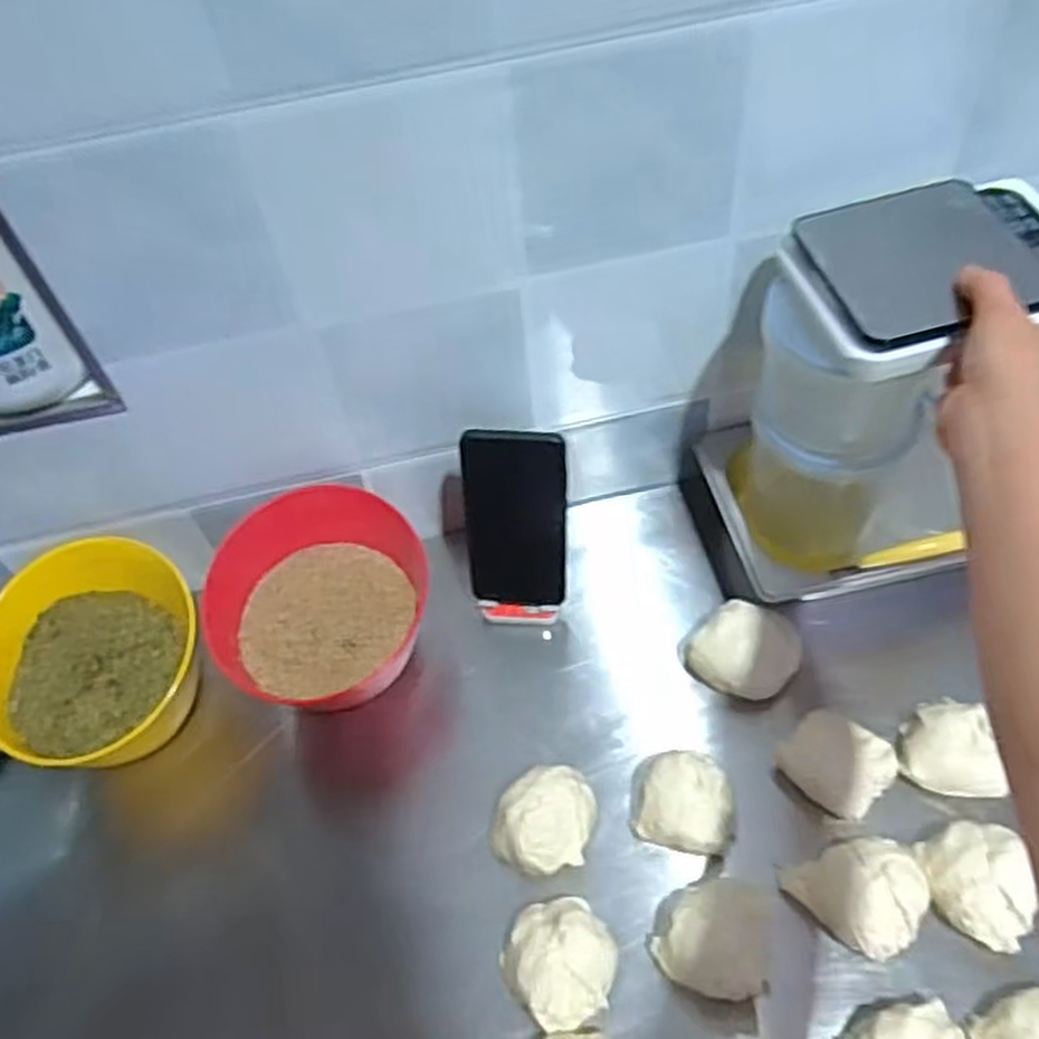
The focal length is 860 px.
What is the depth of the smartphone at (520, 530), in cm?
65.7
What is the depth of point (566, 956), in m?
0.52
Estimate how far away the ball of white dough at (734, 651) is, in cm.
64.8
